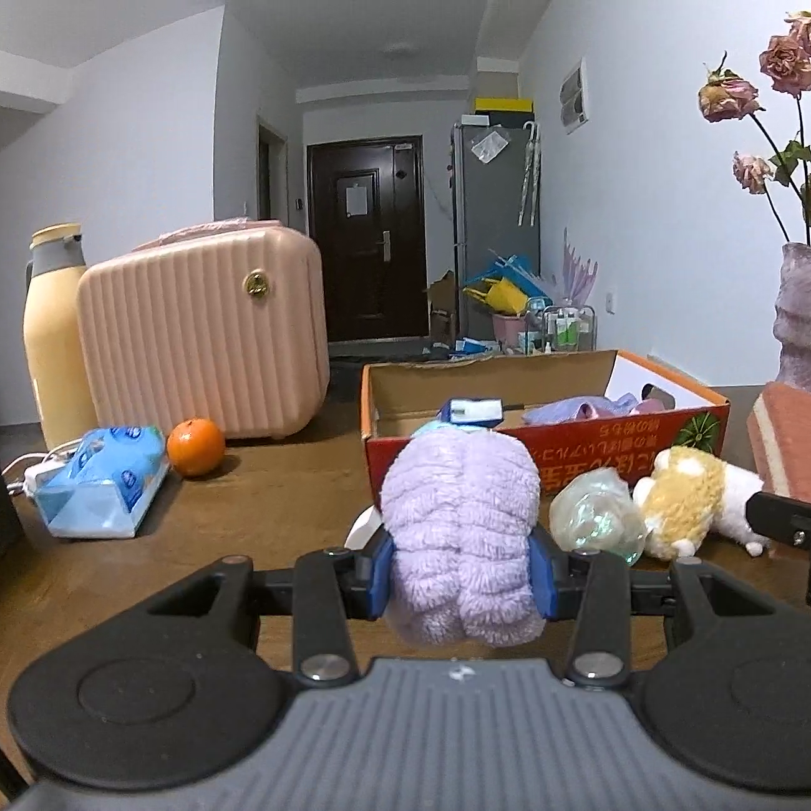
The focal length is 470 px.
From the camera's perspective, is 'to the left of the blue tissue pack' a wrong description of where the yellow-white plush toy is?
yes

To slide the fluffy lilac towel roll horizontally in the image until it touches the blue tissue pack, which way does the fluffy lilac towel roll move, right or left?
left

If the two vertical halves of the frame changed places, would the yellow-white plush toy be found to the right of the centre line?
no

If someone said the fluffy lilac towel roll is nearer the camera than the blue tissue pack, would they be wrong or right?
right

